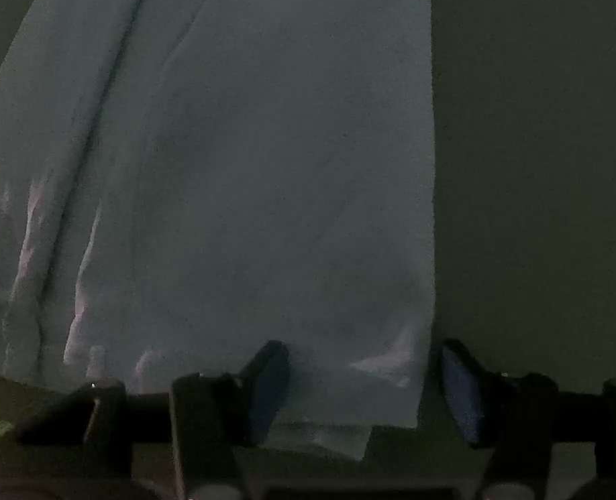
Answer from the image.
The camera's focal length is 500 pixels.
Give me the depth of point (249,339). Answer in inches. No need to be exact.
6 inches
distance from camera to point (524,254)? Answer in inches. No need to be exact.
6 inches
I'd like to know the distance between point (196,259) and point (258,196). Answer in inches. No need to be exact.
1 inch
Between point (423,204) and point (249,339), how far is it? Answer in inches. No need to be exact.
3 inches
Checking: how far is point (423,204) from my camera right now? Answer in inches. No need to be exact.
6 inches
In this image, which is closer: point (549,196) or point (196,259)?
Point (549,196)
